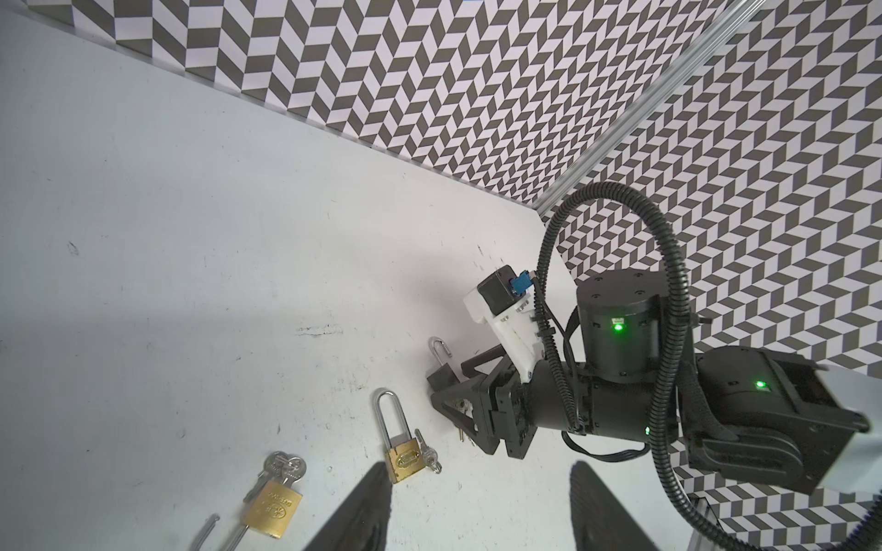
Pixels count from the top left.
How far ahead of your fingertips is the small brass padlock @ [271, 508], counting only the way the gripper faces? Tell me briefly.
Approx. 2.5 in.
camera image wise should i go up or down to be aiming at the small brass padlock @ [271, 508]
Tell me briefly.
Down, as the camera sees it.
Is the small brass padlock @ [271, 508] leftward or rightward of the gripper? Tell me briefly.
From what I can see, left.
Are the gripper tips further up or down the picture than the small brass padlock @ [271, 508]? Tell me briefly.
The gripper tips are further up in the picture.
